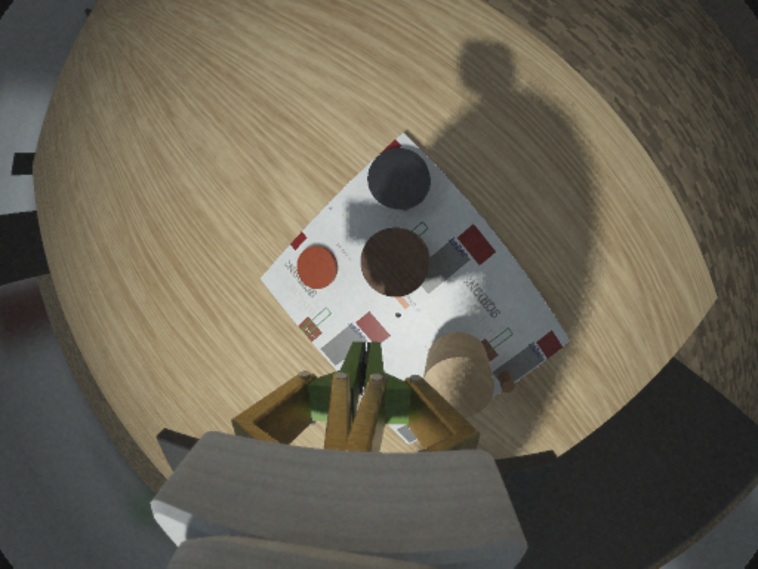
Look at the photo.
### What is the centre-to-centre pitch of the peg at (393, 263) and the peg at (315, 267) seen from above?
6.6 cm.

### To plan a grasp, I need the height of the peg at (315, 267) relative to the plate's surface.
0.6 cm.

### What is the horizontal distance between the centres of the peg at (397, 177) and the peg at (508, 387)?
17.8 cm.

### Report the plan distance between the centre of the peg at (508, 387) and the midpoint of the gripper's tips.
10.8 cm.

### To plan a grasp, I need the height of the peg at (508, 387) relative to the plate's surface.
1.6 cm.

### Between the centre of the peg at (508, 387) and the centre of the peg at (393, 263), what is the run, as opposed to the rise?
13.1 cm.

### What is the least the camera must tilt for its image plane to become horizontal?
18 deg.

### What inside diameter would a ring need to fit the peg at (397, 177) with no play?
4.4 cm.

